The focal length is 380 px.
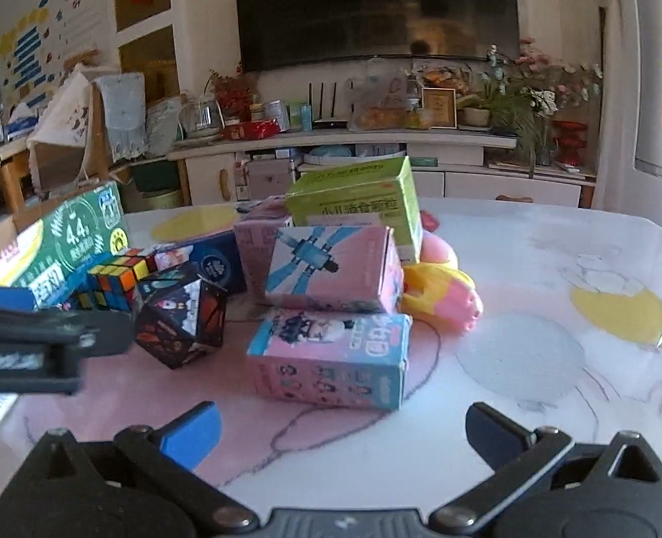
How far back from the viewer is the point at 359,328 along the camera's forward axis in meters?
0.202

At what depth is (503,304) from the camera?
0.856ft

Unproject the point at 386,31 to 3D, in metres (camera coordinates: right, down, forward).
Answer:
(0.207, -0.970, 1.277)

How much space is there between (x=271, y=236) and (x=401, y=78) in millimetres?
1162

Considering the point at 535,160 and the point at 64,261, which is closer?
the point at 64,261

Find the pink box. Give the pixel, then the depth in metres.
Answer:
(330,360), 0.184 metres

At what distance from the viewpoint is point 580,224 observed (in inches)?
15.68

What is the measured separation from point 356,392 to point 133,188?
1.848 metres

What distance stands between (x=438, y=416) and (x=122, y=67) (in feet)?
7.171

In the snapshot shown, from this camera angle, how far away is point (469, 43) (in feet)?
4.003

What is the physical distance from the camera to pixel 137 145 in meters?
1.546

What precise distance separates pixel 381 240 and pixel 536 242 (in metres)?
0.233

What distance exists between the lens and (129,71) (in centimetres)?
158.4

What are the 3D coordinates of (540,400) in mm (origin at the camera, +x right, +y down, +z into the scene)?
(118, 70, 175)

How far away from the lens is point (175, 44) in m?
1.481

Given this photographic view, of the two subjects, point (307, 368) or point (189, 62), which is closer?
point (307, 368)

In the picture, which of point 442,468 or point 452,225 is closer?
point 442,468

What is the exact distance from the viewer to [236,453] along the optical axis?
16.8 cm
